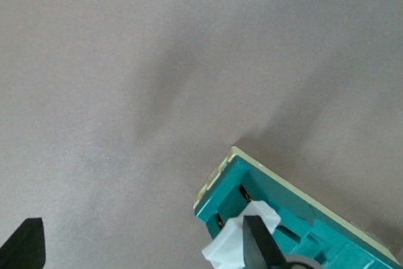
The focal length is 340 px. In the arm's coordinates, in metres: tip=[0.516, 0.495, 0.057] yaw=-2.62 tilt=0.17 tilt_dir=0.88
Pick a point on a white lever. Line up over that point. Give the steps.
White lever: pixel (227, 248)
Spot straight below the gripper: (161, 175)
Gap right in the image: about 0.040 m
Gap up in the image: about -0.013 m
Image right, in the arm's axes = (cos(yaw), sin(yaw)) = (cos(-2.62), sin(-2.62)) = (-0.867, -0.498)
Image up, in the arm's axes = (-sin(yaw), cos(yaw)) = (0.498, -0.867)
Move = gap right * image right + gap up * image up = 0.040 * (-0.867, -0.498) + (-0.013) * (0.498, -0.867) = (-0.041, -0.009) m
Target = tip + move = (0.516, 0.495) + (-0.041, -0.009) = (0.475, 0.486) m
Distance to move = sqrt((-0.041)^2 + (-0.009)^2) = 0.042 m
Already lined up (within 0.02 m)? 0.042 >= 0.02, so no
